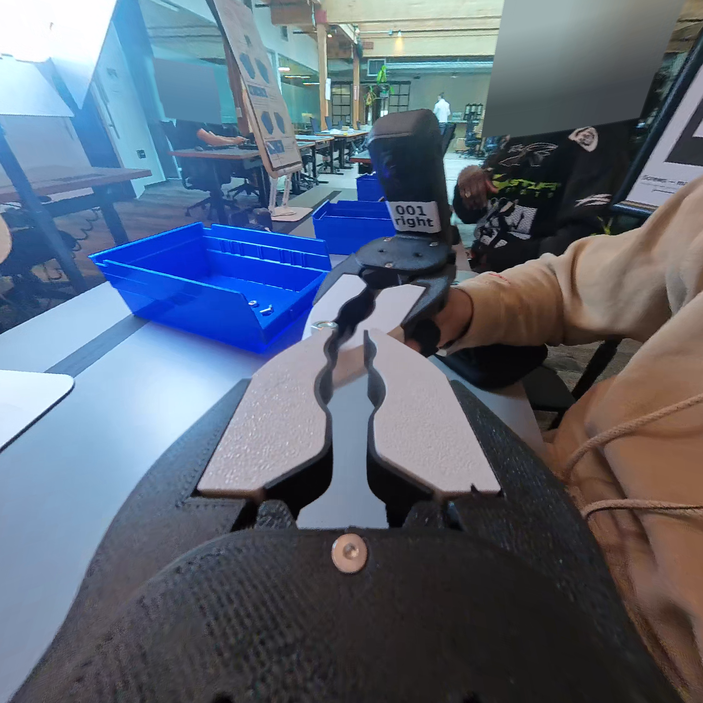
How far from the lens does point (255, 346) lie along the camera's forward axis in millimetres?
409

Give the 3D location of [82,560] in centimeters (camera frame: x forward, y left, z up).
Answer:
(22.0, 20.1, -15.6)

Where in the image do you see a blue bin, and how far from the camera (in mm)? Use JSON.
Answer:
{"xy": [213, 289], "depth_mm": 358}

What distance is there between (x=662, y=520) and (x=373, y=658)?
0.26m

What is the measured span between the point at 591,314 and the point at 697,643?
0.958 ft

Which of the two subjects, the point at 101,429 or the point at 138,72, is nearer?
the point at 101,429

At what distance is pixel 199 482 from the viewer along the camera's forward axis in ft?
0.21

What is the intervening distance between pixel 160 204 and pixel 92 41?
4885mm

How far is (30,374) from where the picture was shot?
37.5 centimetres

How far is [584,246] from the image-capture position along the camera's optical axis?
36.3cm

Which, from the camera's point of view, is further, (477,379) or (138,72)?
(138,72)

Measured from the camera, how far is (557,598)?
0.04m

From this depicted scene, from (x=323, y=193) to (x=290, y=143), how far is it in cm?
45.6

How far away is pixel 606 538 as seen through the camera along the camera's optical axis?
241 mm

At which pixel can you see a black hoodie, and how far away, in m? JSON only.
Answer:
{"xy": [532, 190], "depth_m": 0.703}

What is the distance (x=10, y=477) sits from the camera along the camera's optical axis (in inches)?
10.62

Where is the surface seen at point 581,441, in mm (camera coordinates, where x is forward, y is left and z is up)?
(301, -235, -92)

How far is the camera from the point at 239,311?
368mm

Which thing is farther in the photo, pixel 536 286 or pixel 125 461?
pixel 536 286
